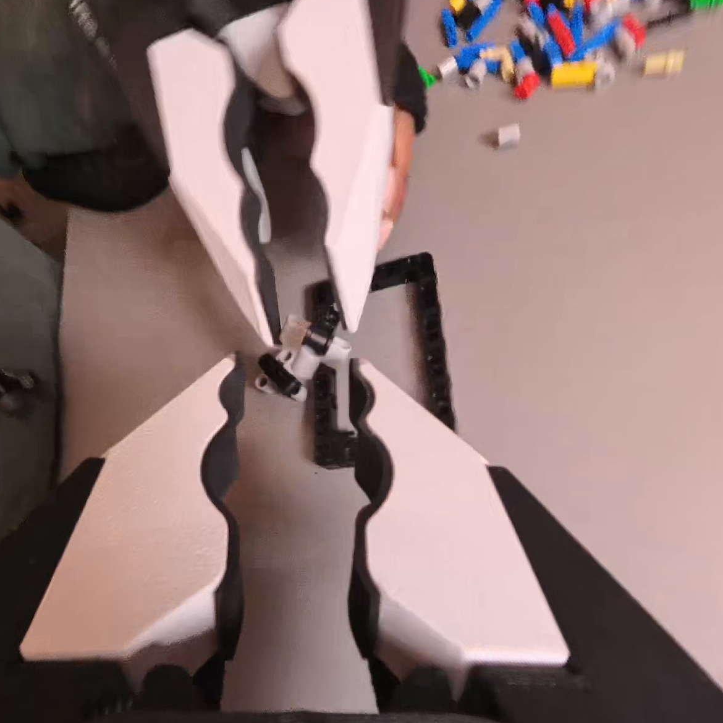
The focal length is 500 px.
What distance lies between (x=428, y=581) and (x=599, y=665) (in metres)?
0.022

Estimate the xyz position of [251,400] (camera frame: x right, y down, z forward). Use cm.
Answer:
(-5.5, 2.0, 23.1)

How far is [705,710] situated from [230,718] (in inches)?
2.12

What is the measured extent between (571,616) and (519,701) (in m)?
0.016

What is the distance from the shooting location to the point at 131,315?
11.23 inches

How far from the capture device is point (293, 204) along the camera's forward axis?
0.275 m

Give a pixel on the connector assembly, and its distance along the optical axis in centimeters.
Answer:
(301, 359), 15.4 centimeters

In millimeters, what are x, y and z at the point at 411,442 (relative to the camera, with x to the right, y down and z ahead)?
(9, 17, 100)

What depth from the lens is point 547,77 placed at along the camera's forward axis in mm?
251

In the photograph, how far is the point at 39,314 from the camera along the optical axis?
288 mm

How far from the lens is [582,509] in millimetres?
170

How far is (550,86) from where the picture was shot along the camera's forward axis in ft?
0.815

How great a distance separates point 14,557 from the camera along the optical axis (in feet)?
0.216

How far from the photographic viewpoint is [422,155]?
25.8 centimetres
